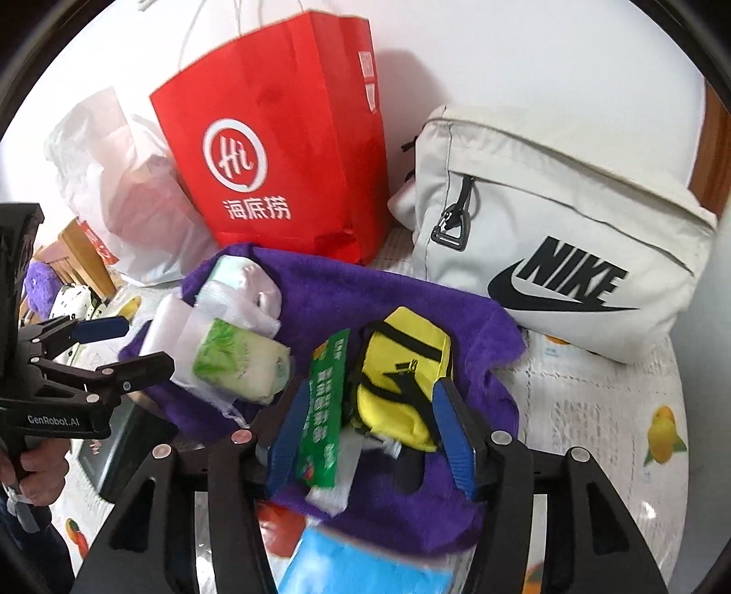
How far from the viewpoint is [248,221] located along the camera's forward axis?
292 mm

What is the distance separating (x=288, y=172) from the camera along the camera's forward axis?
0.22 m

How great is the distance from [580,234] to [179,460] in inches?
10.38

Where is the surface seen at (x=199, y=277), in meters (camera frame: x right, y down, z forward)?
(-0.212, -0.041, 0.299)

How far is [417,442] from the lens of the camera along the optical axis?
160mm

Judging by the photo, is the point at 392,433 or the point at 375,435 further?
the point at 375,435

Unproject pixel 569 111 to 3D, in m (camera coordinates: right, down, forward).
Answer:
(0.231, -0.232, 0.202)

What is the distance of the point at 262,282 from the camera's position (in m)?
0.29

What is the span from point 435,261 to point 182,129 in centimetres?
30.4

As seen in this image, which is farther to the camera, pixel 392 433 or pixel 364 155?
pixel 364 155

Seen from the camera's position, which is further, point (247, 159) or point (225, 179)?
point (225, 179)

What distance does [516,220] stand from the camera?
18.8 centimetres

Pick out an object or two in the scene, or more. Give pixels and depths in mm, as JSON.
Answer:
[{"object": "yellow-black pouch", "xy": [402, 374], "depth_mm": 189}, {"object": "green sachet", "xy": [324, 411], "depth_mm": 187}, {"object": "grey Nike bag", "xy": [562, 238], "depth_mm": 174}, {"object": "red paper bag", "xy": [283, 151], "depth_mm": 208}, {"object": "green-white tissue pack", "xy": [241, 360], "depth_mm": 210}, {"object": "purple towel", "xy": [365, 292], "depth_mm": 277}]

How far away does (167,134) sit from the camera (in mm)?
212

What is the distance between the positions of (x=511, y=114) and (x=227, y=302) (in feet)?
1.01

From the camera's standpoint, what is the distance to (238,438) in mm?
71

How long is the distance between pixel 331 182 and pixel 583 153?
21.5 cm

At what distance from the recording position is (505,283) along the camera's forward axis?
0.21 meters
